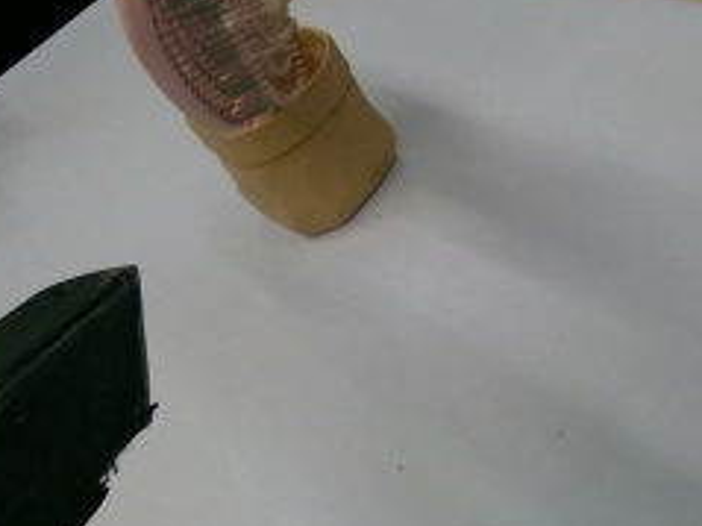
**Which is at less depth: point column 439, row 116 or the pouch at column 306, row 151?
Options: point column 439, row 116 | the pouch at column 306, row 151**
the pouch at column 306, row 151

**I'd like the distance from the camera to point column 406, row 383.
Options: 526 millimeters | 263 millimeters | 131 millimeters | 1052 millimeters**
263 millimeters

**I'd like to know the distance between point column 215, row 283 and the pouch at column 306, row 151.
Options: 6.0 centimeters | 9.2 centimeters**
9.2 centimeters

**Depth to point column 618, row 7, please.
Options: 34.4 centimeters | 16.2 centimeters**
34.4 centimeters

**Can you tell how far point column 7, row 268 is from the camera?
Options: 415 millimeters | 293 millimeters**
415 millimeters

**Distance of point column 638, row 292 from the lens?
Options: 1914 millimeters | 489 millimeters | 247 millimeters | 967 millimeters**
247 millimeters

